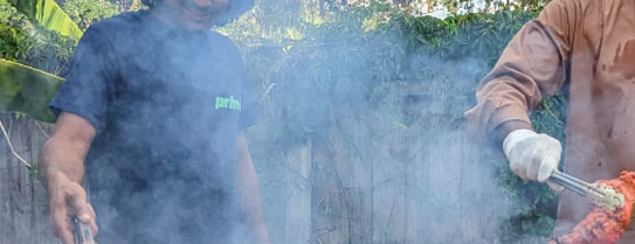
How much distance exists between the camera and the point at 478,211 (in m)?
6.43

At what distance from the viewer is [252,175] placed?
397 cm

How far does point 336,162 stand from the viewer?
6.47 m

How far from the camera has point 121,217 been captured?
12.4ft

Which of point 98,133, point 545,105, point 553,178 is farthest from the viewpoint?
point 545,105

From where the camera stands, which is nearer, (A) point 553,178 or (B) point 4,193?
(A) point 553,178

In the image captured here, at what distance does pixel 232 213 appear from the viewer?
3879 millimetres

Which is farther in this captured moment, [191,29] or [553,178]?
[191,29]

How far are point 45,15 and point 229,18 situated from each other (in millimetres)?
3315

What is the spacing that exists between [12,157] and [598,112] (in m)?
5.02

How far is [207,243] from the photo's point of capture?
12.8ft

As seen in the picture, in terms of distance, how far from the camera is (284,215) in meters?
6.33

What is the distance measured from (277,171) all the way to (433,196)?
129 centimetres

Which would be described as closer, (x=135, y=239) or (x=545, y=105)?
(x=135, y=239)

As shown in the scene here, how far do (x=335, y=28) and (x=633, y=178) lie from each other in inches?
142

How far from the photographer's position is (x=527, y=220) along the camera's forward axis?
6.17 metres

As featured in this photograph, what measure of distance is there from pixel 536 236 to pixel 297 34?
2595 millimetres

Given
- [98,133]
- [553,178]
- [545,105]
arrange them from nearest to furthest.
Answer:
[553,178], [98,133], [545,105]

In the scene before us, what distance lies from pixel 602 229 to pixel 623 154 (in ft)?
1.55

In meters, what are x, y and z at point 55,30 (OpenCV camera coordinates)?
(-2.10, -0.74, 6.58)

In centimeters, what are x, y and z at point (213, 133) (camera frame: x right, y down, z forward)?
(-49, 5, 379)

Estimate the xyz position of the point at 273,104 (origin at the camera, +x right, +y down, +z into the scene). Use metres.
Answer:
(-0.35, -0.14, 6.35)

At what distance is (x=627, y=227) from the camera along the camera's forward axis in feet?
10.4
